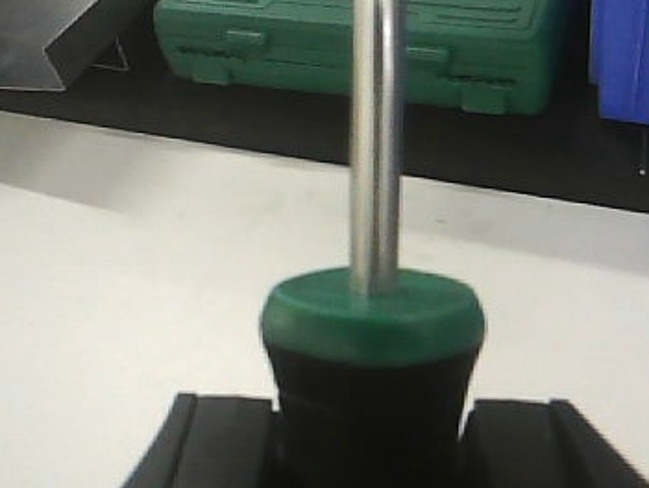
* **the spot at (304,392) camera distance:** 99 mm
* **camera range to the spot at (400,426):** 97 mm
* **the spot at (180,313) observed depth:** 688 mm
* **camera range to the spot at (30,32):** 858 mm
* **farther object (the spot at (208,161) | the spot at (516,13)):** The spot at (208,161)
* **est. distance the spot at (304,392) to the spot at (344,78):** 687 mm
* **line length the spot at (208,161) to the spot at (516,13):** 292 mm
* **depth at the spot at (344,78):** 768 mm
